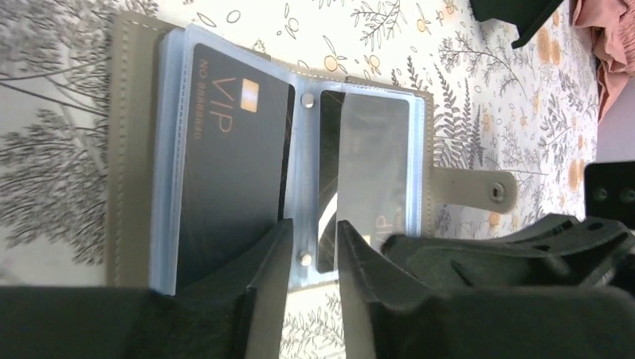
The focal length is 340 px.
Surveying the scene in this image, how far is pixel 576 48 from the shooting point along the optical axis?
43.8 cm

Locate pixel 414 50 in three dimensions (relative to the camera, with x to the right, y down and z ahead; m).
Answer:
(0.061, -0.081, 0.216)

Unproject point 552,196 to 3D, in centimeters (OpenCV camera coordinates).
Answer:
(27.1, 1.9, 39.0)

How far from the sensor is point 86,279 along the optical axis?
0.353ft

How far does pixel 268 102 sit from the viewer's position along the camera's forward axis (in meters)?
0.14

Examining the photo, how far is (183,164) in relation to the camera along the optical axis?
0.11m

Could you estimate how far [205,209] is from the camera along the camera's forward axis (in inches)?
4.68

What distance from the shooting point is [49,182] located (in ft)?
0.33

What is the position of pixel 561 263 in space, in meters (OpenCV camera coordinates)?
(0.123, 0.043, 0.170)

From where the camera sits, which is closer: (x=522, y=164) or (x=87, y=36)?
(x=87, y=36)

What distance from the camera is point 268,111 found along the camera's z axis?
138mm

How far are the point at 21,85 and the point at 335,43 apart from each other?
12.8cm

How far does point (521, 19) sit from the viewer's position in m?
0.24

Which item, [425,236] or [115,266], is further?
[425,236]

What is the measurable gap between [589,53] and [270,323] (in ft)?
1.98

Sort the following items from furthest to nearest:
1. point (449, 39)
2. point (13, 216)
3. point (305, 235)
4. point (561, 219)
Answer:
point (449, 39) > point (561, 219) > point (305, 235) > point (13, 216)

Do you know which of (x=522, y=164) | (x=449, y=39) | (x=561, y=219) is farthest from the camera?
(x=522, y=164)

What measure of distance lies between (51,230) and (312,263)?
0.332 feet

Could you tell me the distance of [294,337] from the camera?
16.0cm

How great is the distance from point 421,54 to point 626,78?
0.52 meters

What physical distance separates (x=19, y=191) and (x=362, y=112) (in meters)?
0.13

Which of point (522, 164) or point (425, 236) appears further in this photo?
point (522, 164)

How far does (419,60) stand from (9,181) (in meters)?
0.21
